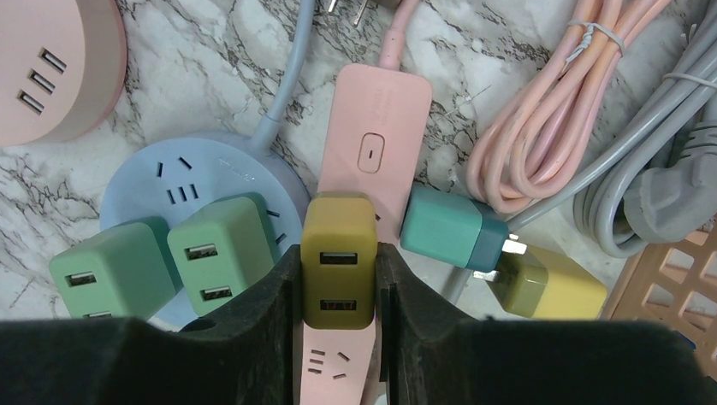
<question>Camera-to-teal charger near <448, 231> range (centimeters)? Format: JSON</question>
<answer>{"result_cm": 16.8}</answer>
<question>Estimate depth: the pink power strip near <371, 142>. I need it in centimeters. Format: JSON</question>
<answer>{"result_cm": 17.1}</answer>
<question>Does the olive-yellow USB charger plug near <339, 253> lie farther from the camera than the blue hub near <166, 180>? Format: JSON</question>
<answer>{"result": false}</answer>
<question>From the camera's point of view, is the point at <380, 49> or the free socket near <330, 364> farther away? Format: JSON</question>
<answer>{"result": "free socket near <330, 364>"}</answer>
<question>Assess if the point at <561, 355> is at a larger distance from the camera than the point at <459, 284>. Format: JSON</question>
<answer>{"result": false}</answer>
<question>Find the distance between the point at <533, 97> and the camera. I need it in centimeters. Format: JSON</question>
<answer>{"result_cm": 16.5}</answer>
